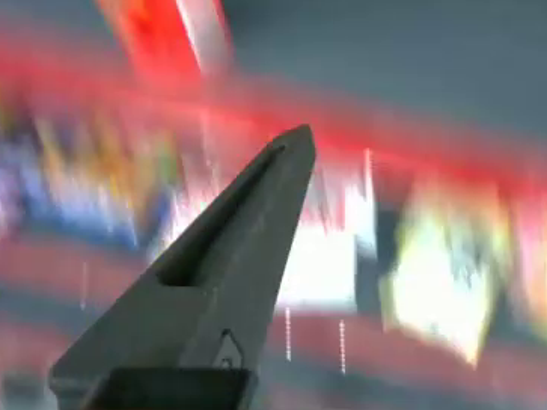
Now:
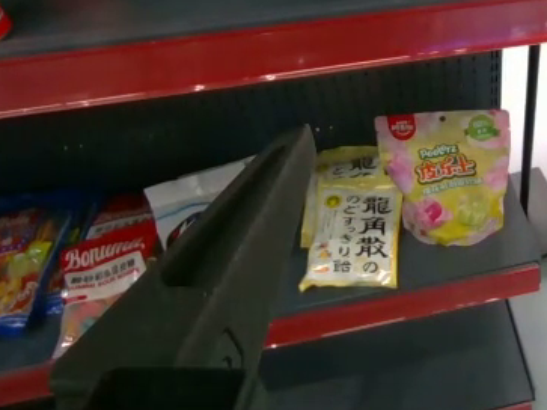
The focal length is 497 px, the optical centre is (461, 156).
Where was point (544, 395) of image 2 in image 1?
out of view
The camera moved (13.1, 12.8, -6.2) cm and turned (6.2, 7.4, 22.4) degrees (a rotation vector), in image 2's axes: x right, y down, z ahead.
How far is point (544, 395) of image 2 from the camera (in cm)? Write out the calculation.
In image 1: out of view, so can't triangulate
Depth ≈ 115.8 cm
